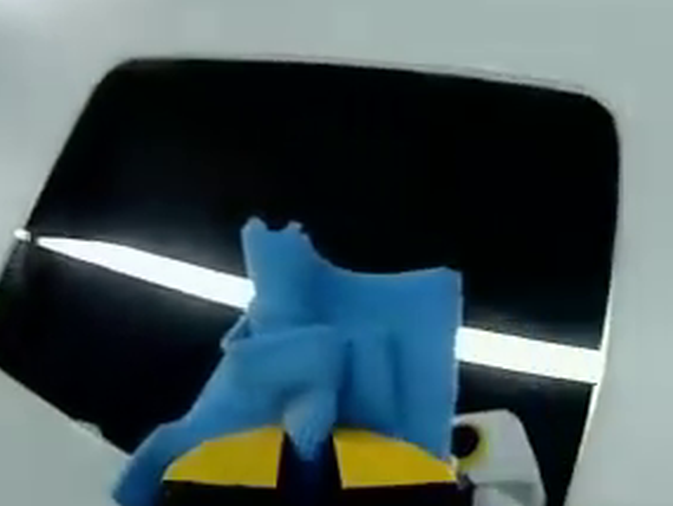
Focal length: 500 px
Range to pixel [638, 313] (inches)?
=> roughly 5.0 in
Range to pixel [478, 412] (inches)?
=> roughly 4.9 in
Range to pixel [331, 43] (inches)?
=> roughly 7.6 in
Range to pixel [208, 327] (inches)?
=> roughly 6.0 in
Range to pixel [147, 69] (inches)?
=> roughly 8.2 in
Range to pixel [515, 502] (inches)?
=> roughly 4.4 in
